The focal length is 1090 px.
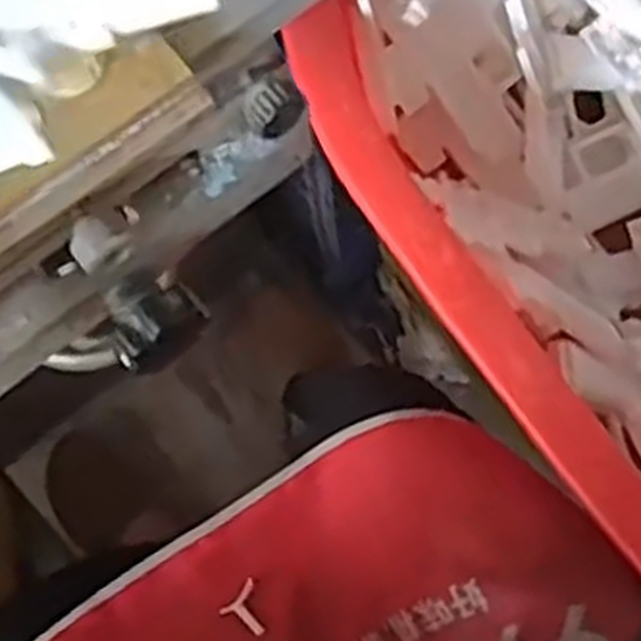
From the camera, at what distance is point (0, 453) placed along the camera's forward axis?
107.3cm

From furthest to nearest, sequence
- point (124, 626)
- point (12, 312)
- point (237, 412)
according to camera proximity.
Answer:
1. point (237, 412)
2. point (124, 626)
3. point (12, 312)

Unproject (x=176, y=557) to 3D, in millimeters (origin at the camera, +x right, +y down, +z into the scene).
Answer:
(-87, 144, 658)

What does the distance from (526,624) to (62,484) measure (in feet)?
2.101

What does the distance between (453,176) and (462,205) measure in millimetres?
46

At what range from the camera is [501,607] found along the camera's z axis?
577 millimetres

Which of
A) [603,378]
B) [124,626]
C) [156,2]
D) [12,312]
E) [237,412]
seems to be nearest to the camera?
[156,2]

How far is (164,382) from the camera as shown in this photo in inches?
44.86

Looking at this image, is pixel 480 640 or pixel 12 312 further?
pixel 480 640

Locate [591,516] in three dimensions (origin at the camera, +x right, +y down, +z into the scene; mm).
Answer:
(149, 108, 592)

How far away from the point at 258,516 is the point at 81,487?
47.1 cm

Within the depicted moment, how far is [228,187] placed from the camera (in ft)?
1.399

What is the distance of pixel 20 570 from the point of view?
105.7 cm

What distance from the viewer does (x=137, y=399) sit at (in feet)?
3.708

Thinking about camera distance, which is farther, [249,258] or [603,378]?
[249,258]

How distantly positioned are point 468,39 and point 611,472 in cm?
32.6

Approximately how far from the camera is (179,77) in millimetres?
356

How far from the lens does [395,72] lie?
2.407 ft

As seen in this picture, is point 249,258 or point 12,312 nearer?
point 12,312

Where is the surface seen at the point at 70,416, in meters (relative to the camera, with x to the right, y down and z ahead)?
(-0.261, 0.101, 1.139)

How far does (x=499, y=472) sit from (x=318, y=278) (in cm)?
60.3

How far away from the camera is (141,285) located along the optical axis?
1.418 feet

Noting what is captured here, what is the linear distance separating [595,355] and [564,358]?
2.6 centimetres
